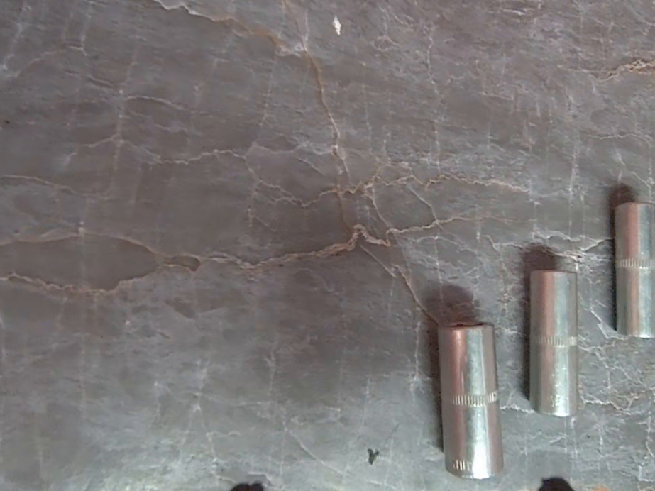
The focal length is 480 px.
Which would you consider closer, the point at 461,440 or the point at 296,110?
the point at 461,440

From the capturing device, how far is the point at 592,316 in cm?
17.5

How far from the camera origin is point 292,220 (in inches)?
6.76

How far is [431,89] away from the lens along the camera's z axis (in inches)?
6.99

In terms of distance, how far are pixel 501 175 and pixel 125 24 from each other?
0.142 metres

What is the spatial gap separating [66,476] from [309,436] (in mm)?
74

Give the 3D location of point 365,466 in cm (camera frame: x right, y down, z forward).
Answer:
(1.4, 7.1, 16.7)

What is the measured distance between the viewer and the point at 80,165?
169 mm

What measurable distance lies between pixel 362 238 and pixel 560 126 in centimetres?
9.1

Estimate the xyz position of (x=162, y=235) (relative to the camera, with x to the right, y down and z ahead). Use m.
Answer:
(-0.053, -0.003, 0.169)

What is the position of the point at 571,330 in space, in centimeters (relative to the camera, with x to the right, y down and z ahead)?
(8.7, 2.8, 15.9)

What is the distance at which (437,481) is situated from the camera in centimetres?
16.8

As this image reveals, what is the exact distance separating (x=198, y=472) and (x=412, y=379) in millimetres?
75

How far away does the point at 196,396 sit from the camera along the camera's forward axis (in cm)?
16.6

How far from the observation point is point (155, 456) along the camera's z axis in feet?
0.539

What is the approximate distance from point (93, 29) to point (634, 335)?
21.6cm

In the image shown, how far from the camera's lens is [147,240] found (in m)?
0.169

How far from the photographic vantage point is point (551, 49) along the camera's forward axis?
7.13 inches

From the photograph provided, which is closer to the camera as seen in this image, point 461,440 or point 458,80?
point 461,440

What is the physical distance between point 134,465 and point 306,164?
10.7cm
